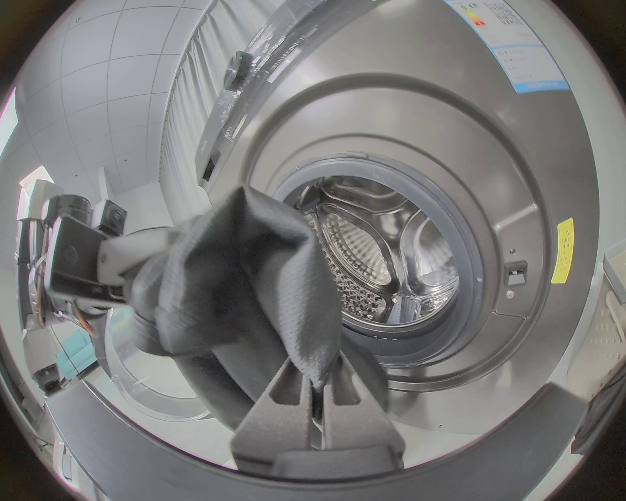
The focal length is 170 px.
(1) Work out which of the spot at pixel column 390, row 220 and the spot at pixel column 205, row 176 is closer to the camera.
Solution: spot at pixel column 205, row 176
(2) What is the distance between the camera and the spot at pixel column 449, row 183 (cm)? Just the number.
Solution: 10.6
(3) Looking at this photo, what's the depth of the spot at pixel column 352, row 187 (cm)? Just the number.
Solution: 45.2
(4) How far from the camera would you say the spot at pixel column 380, row 289 is (cm)? Just the number.
Solution: 51.9
(5) From the camera, how far is the spot at pixel column 445, row 350 (cm)? Just the number.
Solution: 15.4
(6) how far away is the spot at pixel column 272, row 154 from the camera in this shot
Give it in cm. Just the number.
Solution: 20.3
(7) Kindly provide the distance between the spot at pixel column 449, row 183 and the spot at pixel column 390, row 220. Give it in cm. Just the number.
Solution: 31.9
